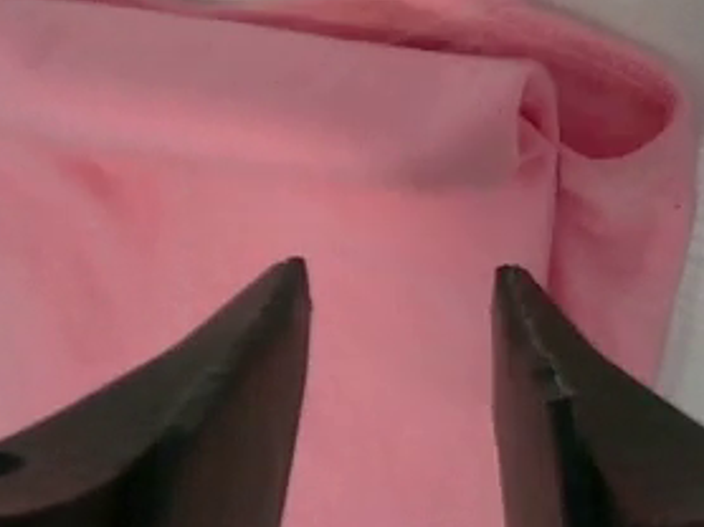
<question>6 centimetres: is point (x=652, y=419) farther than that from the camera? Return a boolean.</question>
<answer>True</answer>
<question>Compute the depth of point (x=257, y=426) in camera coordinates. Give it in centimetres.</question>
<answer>10.8 centimetres</answer>
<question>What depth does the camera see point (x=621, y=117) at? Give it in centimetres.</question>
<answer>18.7 centimetres</answer>
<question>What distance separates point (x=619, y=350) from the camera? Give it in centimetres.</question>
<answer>20.1 centimetres</answer>
